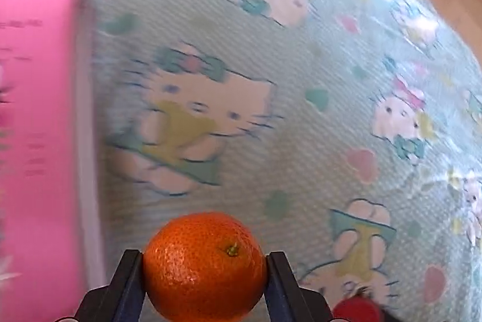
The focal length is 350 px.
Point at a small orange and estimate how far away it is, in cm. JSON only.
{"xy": [204, 264], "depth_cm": 9.9}
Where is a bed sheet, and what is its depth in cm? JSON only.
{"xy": [270, 81], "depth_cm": 25.5}
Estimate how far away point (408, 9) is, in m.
0.42
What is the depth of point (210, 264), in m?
0.10
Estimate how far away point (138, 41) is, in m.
0.23
